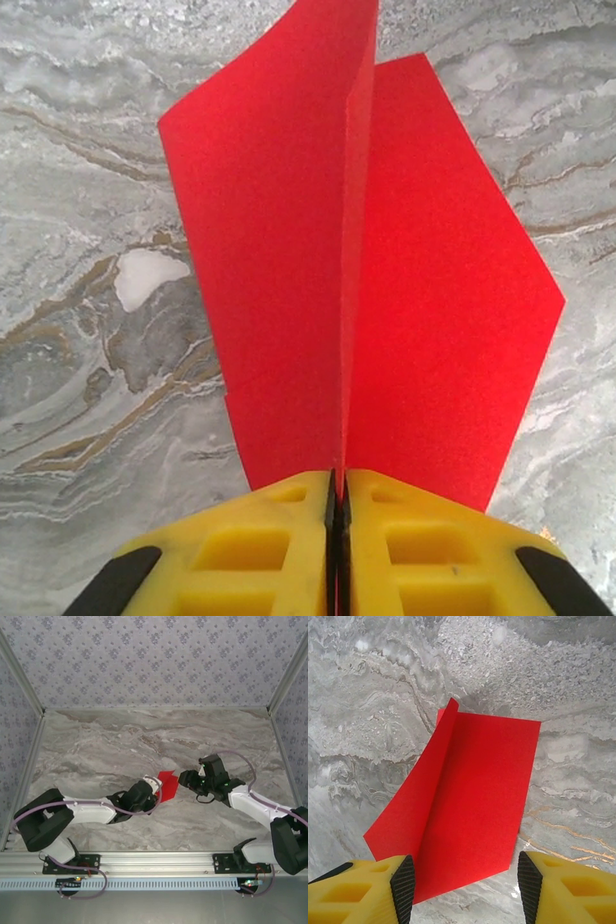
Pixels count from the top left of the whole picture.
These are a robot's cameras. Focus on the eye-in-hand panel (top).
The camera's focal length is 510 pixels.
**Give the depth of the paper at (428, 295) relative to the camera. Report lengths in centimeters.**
approximately 13.8 cm

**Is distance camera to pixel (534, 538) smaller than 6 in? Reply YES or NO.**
YES

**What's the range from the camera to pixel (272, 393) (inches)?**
approximately 5.2 in

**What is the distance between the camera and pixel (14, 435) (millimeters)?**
approximately 135 mm

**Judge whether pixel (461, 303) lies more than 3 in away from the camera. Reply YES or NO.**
YES

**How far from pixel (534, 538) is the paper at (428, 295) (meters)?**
approximately 0.081 m

